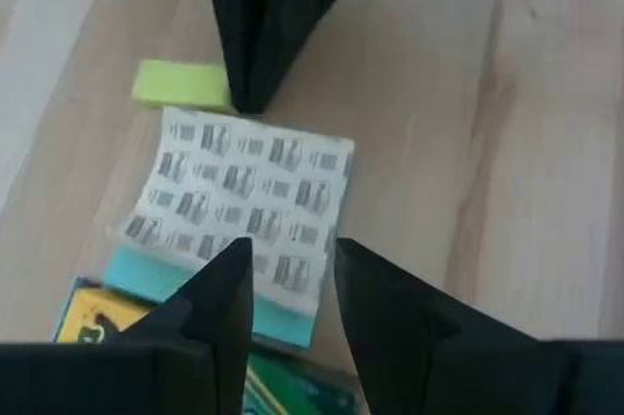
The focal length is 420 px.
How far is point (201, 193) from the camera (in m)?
0.172
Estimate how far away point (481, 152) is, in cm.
15.9
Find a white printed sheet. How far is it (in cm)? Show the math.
Location: (247, 180)
Endpoints: (146, 183), (333, 228)
Size in the image = sqrt((333 - 146)**2 + (228 - 183)**2) = 192 px
Actual size ~ 8.0 cm
Distance = focal length * actual size / size in the image = 420 * 8.0 / 192 = 17.5 cm
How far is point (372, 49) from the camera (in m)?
0.179
